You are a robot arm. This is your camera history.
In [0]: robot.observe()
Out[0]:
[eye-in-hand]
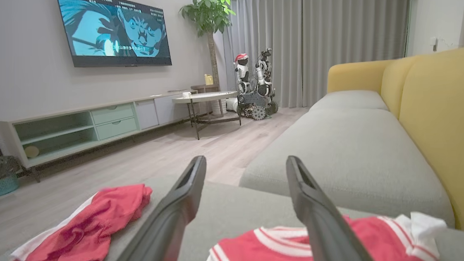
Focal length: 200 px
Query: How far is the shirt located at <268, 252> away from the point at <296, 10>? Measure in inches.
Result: 150 inches
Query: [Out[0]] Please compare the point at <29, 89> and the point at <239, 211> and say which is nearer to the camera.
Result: The point at <239, 211>
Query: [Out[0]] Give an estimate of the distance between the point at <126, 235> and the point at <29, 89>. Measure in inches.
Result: 86 inches
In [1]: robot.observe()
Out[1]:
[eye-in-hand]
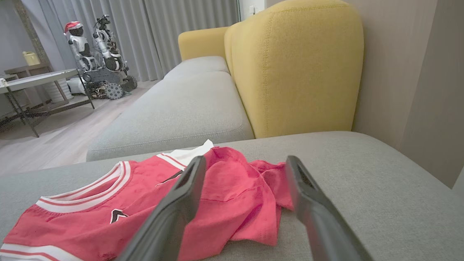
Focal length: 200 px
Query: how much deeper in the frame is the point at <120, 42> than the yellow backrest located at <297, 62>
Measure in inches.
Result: 113 inches
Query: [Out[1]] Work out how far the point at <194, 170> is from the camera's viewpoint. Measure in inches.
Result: 4 inches
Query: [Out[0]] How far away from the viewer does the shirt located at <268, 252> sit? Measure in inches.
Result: 11 inches
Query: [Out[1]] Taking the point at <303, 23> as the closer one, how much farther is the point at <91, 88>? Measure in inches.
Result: 92 inches
